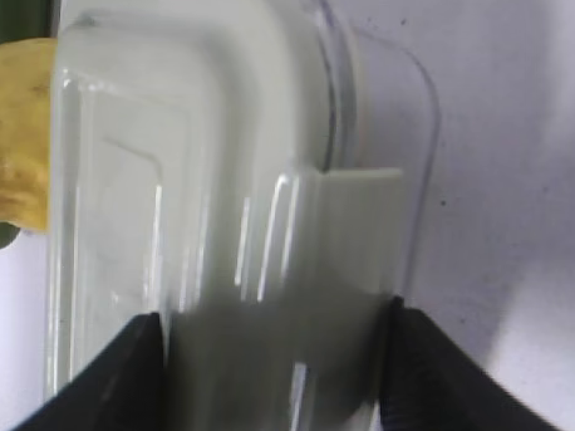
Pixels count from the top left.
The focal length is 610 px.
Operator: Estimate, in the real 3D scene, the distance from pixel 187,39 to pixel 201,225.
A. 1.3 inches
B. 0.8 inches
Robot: A
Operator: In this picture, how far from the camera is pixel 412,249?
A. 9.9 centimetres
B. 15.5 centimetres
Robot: B
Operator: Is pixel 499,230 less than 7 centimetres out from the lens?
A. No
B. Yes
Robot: A
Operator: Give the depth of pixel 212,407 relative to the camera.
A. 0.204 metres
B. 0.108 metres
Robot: B
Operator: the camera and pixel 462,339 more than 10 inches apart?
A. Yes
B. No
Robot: B
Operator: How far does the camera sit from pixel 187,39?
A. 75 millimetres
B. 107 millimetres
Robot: B
